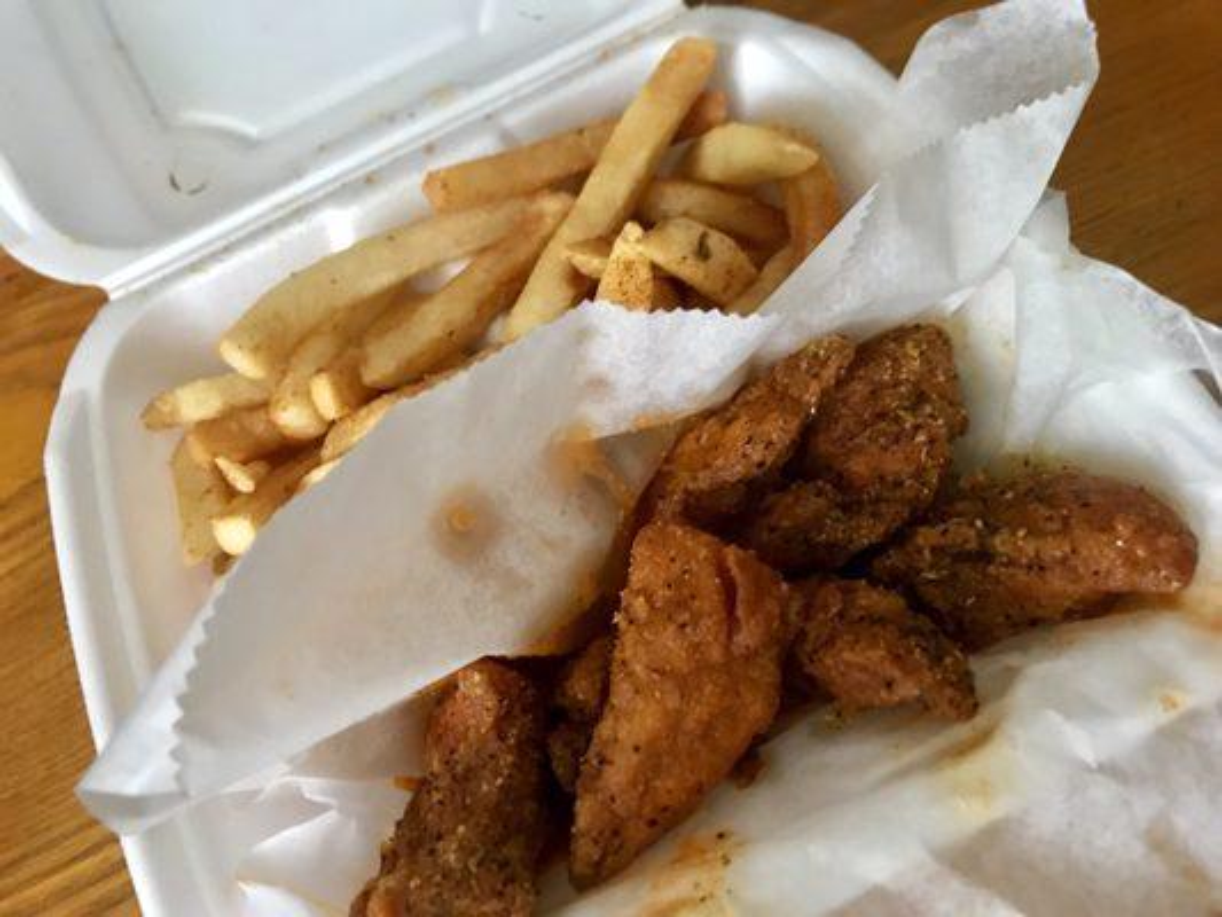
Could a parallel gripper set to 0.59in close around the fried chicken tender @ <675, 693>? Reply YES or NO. NO
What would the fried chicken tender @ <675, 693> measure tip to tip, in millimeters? About 78mm, I think.
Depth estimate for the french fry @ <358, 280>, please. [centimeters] Maybe 50.6cm.
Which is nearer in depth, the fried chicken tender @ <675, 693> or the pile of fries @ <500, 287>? The fried chicken tender is closest.
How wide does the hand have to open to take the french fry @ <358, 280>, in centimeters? 1.3cm
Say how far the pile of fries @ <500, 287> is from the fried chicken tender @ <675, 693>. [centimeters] About 13.5cm.
